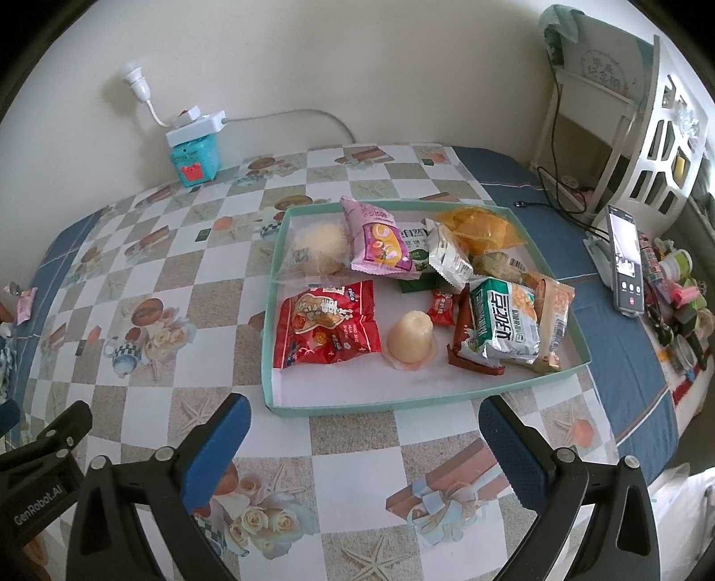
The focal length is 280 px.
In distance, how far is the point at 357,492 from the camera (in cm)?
16.9

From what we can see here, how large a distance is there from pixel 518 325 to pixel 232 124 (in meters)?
0.565

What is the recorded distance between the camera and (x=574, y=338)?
0.723 ft

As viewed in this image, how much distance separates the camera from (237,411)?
3.58 inches

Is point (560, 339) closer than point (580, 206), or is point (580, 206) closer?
point (560, 339)

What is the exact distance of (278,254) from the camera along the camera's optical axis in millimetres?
262

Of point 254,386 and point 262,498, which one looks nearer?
point 262,498

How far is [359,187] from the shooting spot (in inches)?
14.88

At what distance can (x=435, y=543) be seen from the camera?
141mm

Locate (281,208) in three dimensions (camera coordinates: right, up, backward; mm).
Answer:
(-113, 149, -350)

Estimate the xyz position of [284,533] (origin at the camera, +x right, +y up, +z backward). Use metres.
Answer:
(-0.056, -0.158, -0.147)

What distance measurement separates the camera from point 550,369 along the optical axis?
0.205 meters

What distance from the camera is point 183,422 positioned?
0.191 metres

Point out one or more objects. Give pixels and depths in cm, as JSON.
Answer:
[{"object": "teal tray", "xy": [380, 404], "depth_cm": 19.0}]

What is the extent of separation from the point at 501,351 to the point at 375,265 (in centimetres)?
11.9

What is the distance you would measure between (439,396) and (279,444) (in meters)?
0.128

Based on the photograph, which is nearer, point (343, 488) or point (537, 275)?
point (343, 488)

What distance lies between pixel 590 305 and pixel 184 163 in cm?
68.1
